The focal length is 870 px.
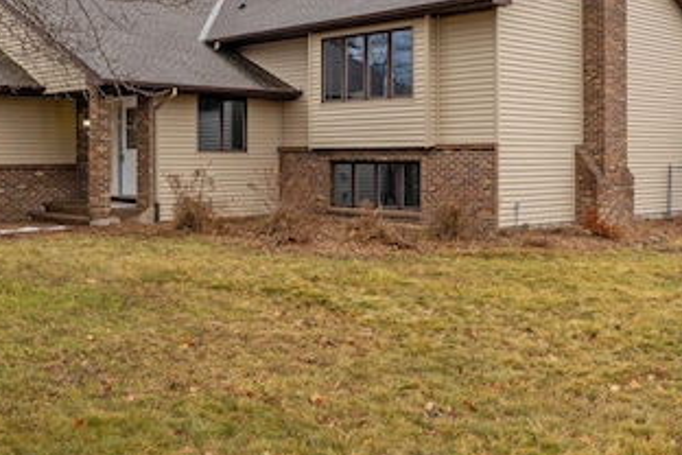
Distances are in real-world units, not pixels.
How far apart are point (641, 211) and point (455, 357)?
1280 cm

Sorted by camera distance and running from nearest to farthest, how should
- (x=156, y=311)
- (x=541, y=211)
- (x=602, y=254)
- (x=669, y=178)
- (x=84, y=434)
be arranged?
(x=84, y=434), (x=156, y=311), (x=602, y=254), (x=541, y=211), (x=669, y=178)

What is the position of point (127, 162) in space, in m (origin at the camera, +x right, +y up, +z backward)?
(-4.50, 1.35, -18.02)

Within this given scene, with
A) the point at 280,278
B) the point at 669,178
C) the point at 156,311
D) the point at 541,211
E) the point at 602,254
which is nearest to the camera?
the point at 156,311

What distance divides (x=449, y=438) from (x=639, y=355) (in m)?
2.68

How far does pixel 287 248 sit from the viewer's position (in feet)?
42.4

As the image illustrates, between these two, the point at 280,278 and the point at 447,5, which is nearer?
the point at 280,278

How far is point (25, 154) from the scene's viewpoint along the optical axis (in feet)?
57.6

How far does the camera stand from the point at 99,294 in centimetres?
887

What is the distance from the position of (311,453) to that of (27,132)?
1454 centimetres

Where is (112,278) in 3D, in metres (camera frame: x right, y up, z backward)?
(-2.59, -0.58, -9.79)

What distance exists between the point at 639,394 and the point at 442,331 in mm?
1970

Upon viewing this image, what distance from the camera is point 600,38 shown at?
655 inches

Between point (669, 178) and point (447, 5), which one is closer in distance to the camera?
point (447, 5)

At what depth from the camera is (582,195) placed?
667 inches

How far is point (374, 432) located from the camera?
5.28 meters

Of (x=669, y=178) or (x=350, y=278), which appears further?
(x=669, y=178)

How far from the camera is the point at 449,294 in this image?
31.1 feet

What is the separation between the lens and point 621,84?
17020 mm

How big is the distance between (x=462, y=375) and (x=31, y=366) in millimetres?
3119

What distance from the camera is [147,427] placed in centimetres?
519

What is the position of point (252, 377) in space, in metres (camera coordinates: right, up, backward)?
(-0.64, -1.05, -6.27)

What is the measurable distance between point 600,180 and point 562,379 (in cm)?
1078
